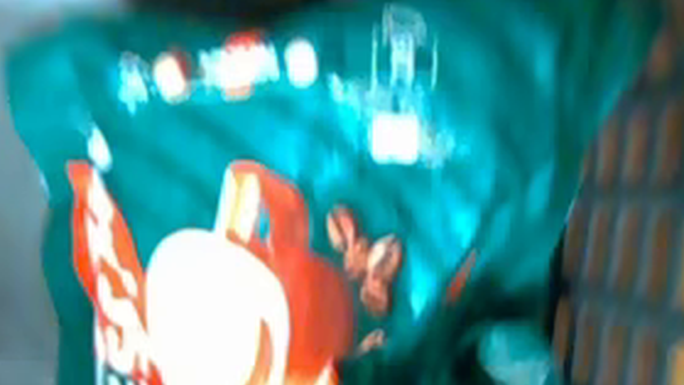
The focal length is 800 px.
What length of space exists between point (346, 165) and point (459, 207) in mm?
32

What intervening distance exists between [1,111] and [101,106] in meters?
0.09

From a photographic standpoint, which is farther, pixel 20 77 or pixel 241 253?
pixel 20 77

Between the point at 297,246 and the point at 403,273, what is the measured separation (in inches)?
1.15

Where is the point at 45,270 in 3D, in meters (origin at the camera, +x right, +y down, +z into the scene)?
(-0.112, 0.030, 0.316)

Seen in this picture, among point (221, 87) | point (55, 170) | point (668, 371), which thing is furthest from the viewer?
point (55, 170)

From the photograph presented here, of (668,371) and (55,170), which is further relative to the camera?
(55,170)

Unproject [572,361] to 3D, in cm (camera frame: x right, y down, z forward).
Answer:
(7.7, 5.6, 25.7)

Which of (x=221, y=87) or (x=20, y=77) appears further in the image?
(x=20, y=77)

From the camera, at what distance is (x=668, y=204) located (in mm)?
209

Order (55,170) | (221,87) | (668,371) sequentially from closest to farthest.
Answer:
(668,371)
(221,87)
(55,170)

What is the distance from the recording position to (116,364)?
261 mm

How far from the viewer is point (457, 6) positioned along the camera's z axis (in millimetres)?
211

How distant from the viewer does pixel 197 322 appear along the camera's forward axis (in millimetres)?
226

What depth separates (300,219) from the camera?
215 millimetres

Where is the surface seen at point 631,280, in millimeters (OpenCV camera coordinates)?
(85, 26, 225)

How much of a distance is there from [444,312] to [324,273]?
0.04 m

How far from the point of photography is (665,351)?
20.2cm

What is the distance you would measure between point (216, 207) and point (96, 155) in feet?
0.16

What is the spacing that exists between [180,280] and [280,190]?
0.132 ft

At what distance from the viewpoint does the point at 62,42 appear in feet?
0.94

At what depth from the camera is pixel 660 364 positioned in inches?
7.98

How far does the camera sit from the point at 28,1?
0.31 m
